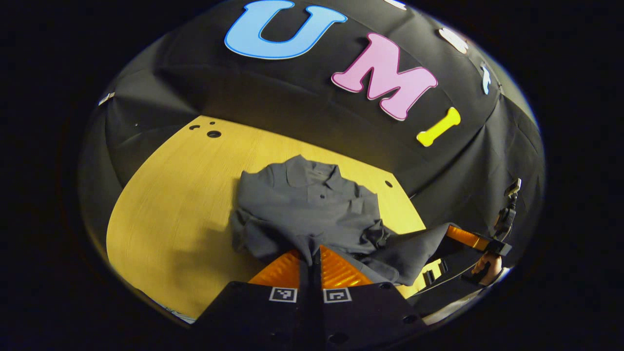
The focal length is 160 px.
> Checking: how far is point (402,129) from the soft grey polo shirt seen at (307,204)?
54.2 centimeters
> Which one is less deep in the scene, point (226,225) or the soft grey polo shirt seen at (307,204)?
Point (226,225)
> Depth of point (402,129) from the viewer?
56.6 centimeters
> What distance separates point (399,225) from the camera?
53.5 centimeters
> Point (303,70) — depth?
37.1 centimeters
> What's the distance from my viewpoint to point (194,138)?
42.0 centimeters
